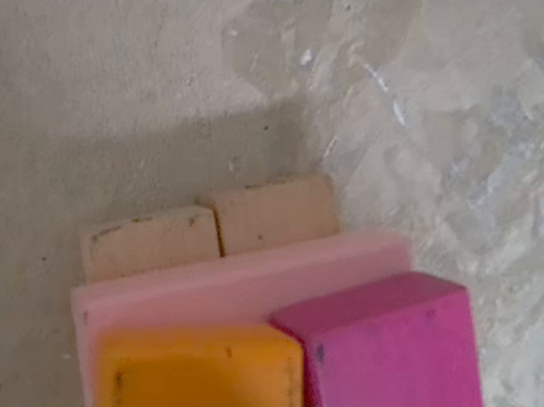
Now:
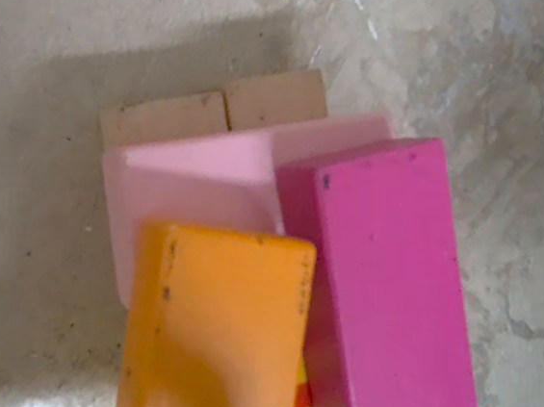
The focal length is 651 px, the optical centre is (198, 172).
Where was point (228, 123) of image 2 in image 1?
[220, 246]
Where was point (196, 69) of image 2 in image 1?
[190, 172]
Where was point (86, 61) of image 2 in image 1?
[63, 170]
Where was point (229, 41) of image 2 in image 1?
[229, 138]
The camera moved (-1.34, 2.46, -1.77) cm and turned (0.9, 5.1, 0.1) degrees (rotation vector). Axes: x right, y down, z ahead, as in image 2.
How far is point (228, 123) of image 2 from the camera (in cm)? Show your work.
Same point in image 1: (220, 246)
Lens distortion: small
With the camera's turn undone = (220, 246) rotated by (-0.9, -5.1, -0.1) degrees = (162, 256)
Parallax in y = 256 - 123 = 133 px
Pixels from centre = 256 - 172 = 84 px
Depth = (focal length × move down - pixels from centre × move ahead) / parallax = (651 × 2.46 - 84 × (-1.77)) / 133 = (1601.46 - (-148.68)) / 133 = 1750.14 / 133 = 13.2 cm
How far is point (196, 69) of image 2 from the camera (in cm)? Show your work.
Same point in image 1: (190, 172)
Lens distortion: small, but non-square pixels can throw off triangulation
Depth by eye ≈ 15.3 cm
